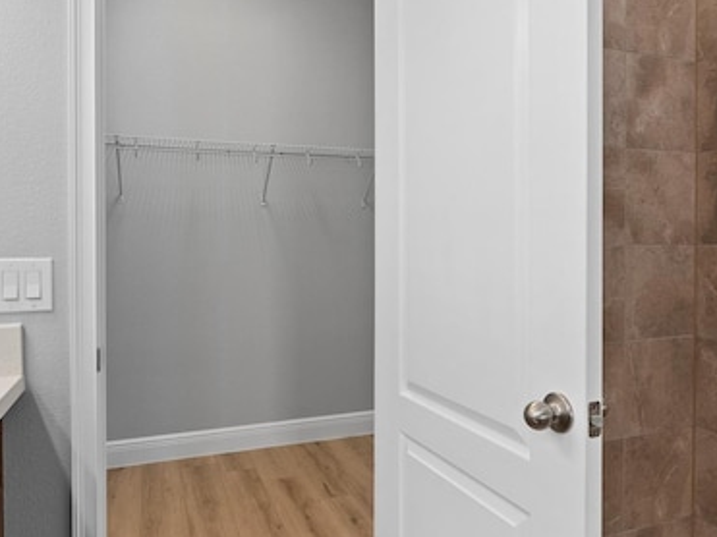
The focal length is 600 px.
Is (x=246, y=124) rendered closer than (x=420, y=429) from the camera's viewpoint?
No

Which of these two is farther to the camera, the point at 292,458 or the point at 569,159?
the point at 292,458

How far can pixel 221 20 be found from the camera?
3.08 meters

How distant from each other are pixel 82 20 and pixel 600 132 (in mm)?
1126

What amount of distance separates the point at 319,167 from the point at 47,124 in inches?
81.1

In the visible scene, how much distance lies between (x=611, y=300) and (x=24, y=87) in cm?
158

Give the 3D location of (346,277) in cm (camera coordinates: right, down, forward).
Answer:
(-6, 5, 343)

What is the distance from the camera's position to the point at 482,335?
1.13m

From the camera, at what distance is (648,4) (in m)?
1.72

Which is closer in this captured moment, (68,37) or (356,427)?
(68,37)

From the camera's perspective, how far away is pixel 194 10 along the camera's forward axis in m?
3.02

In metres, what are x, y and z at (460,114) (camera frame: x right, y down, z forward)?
(0.20, -0.31, 1.18)

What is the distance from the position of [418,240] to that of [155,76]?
216 centimetres

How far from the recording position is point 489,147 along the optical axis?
1.09m

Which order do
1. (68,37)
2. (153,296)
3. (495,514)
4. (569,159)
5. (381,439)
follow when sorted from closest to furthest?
(569,159), (495,514), (68,37), (381,439), (153,296)

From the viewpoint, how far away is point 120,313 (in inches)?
116

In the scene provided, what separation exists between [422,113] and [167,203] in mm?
2016

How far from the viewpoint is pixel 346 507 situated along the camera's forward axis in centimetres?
260

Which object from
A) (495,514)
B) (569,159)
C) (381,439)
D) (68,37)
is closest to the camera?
(569,159)

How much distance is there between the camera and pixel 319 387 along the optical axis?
11.2 feet

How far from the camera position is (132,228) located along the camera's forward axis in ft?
9.71

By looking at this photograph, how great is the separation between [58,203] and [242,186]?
72.9 inches

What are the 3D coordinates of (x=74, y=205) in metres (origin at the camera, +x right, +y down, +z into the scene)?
(-0.63, -0.14, 1.34)
